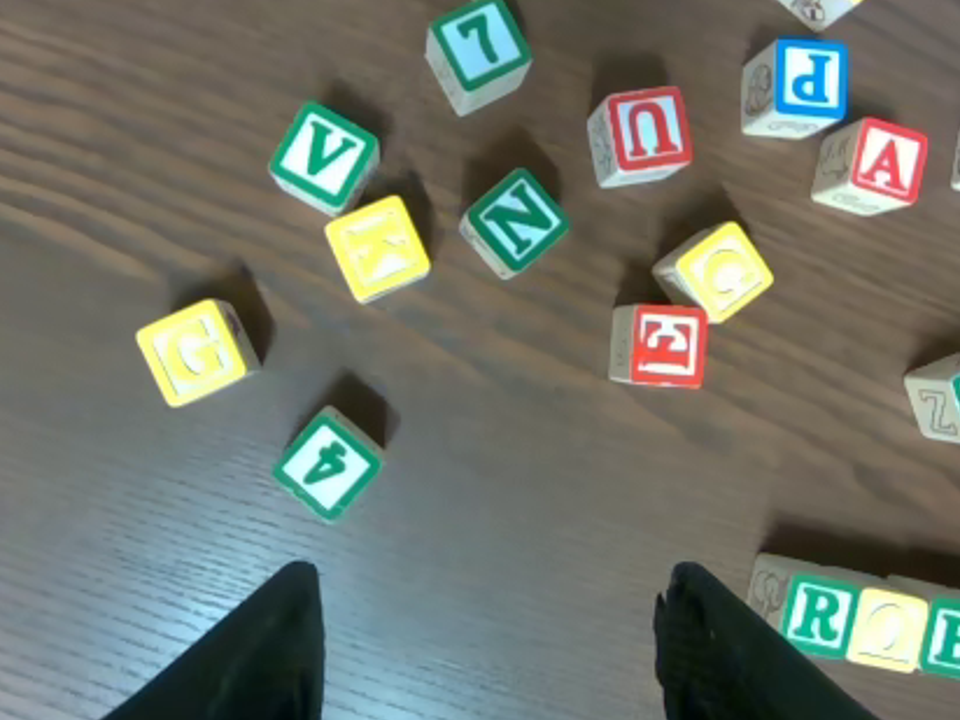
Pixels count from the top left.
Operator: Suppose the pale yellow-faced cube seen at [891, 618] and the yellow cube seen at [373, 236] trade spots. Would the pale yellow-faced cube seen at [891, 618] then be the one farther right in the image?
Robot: No.
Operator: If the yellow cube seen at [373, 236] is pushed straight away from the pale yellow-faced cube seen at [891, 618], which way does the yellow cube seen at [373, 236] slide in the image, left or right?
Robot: Left.
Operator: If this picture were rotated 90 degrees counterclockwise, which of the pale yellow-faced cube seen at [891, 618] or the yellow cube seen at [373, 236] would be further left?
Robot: The yellow cube.
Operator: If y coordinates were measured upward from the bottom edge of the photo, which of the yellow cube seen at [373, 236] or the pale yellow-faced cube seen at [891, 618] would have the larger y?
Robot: The yellow cube.
